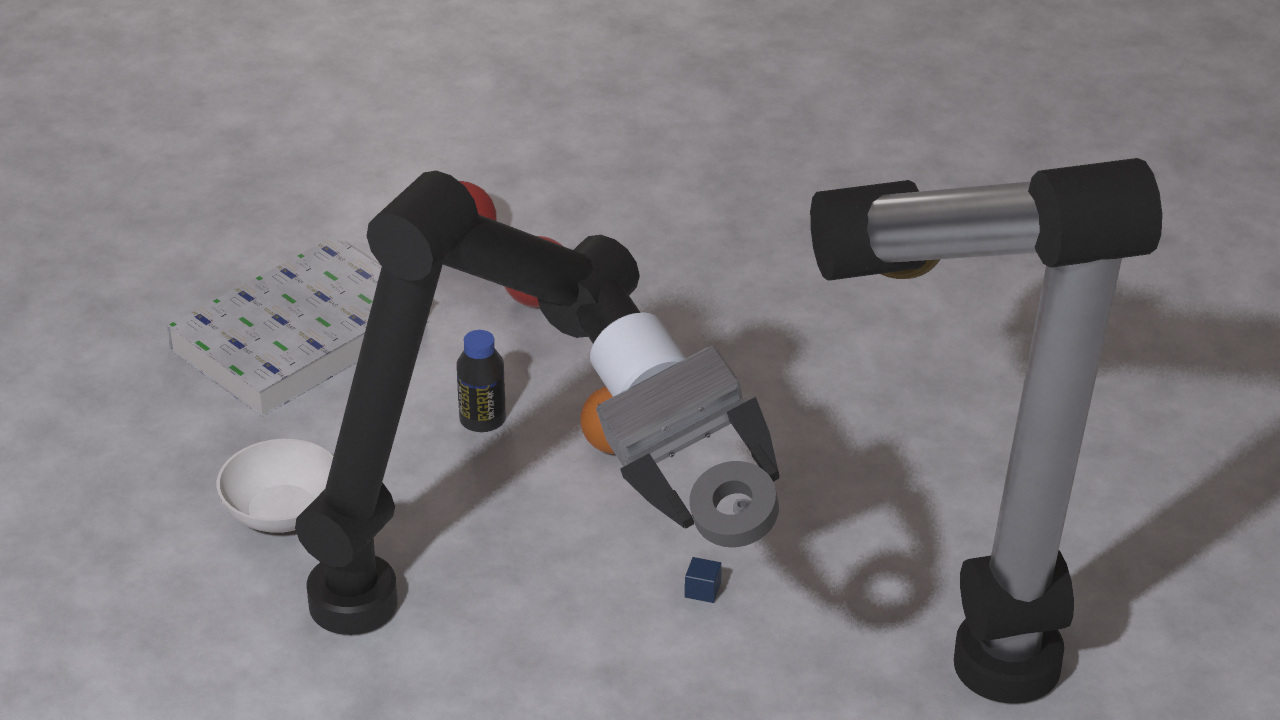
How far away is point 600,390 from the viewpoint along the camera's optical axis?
100.16 inches

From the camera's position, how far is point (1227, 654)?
7.698ft

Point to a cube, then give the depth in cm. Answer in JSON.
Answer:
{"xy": [703, 579], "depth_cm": 238.2}

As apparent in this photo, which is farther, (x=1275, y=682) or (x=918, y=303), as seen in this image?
(x=918, y=303)

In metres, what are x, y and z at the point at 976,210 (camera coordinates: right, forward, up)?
(0.261, 2.009, 0.116)

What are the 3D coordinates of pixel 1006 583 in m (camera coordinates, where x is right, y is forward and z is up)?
(0.315, 2.230, -0.192)

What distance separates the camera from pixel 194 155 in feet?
9.74

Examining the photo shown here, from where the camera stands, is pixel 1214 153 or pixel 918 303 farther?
pixel 1214 153

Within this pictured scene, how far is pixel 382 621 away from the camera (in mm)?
2365

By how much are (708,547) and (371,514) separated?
1.123ft

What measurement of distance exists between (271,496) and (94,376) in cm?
27.7

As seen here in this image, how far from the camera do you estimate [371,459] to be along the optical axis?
87.82 inches

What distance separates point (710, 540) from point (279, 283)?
83.3 centimetres

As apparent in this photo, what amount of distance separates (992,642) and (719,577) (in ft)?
0.88

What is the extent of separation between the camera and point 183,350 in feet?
8.76

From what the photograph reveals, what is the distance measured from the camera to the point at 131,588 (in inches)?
94.91

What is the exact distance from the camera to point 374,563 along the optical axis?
7.720ft

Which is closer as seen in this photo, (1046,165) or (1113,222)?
(1113,222)
